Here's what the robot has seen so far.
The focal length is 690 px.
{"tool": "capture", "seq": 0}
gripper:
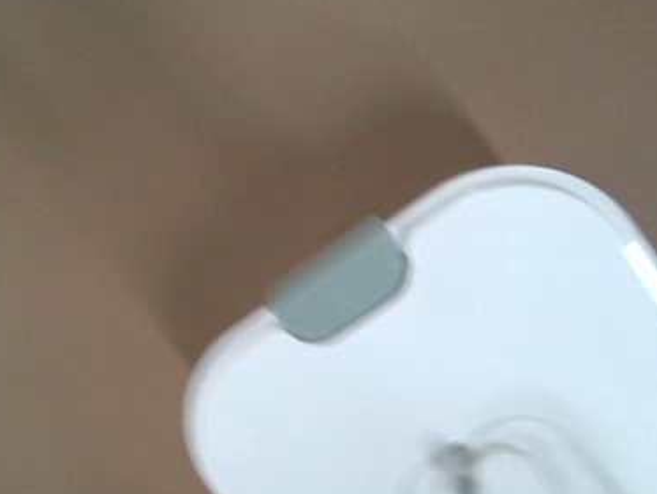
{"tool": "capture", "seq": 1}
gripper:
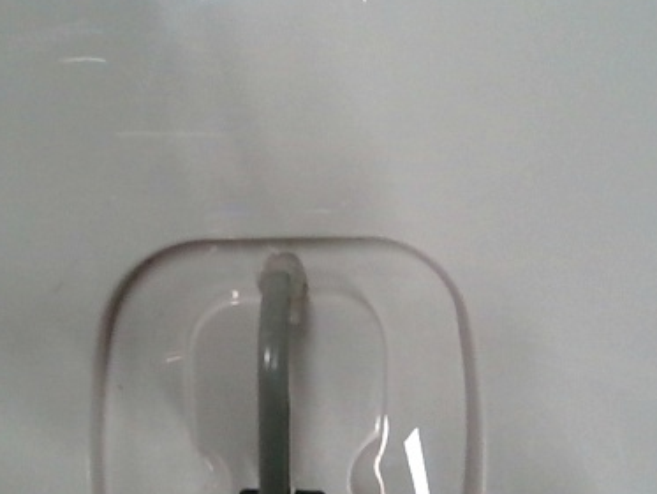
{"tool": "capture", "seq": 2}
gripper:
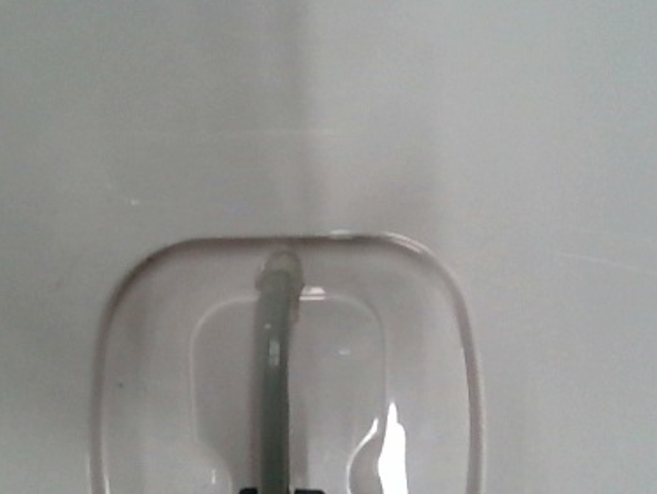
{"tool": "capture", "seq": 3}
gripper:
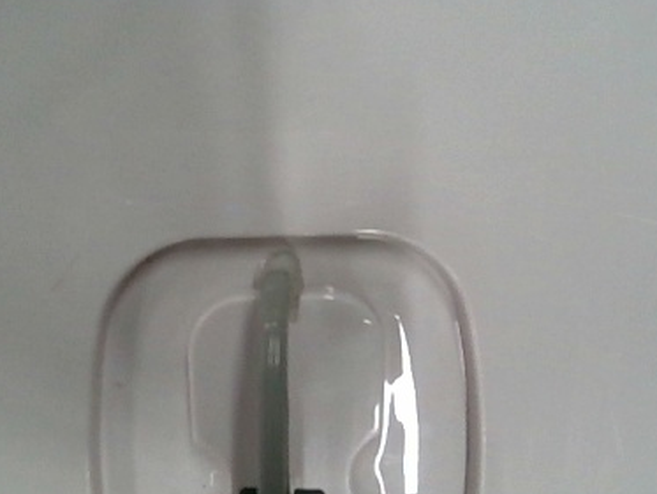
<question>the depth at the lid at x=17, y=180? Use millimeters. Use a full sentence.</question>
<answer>The camera is separated from the lid at x=17, y=180 by 171mm.</answer>
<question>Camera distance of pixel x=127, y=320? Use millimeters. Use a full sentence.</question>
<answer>The depth of pixel x=127, y=320 is 180mm.</answer>
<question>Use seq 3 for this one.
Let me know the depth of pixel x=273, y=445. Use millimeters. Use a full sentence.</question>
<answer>The range from the camera to pixel x=273, y=445 is 156mm.</answer>
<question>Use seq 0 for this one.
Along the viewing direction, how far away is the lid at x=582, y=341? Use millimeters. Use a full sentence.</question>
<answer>The lid at x=582, y=341 sits 298mm from the camera.</answer>
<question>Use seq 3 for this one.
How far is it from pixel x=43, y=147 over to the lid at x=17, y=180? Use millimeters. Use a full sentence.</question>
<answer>Pixel x=43, y=147 and the lid at x=17, y=180 sit about 11mm from each other.</answer>
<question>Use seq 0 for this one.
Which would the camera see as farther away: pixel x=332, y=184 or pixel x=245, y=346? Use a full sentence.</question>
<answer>Of pixel x=332, y=184 and pixel x=245, y=346, the one farther from the camera is pixel x=332, y=184.</answer>
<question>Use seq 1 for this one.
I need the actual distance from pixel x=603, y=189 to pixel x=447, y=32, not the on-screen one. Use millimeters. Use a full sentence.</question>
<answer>The 3D distance between pixel x=603, y=189 and pixel x=447, y=32 comes to 56mm.</answer>
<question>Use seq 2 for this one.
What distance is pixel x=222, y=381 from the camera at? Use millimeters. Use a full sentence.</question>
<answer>The depth of pixel x=222, y=381 is 178mm.</answer>
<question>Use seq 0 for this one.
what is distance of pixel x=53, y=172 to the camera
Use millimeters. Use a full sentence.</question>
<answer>Pixel x=53, y=172 has a depth from the camera of 487mm.</answer>
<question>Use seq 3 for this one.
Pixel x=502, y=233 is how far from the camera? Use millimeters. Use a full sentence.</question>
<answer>Pixel x=502, y=233 sits 182mm from the camera.</answer>
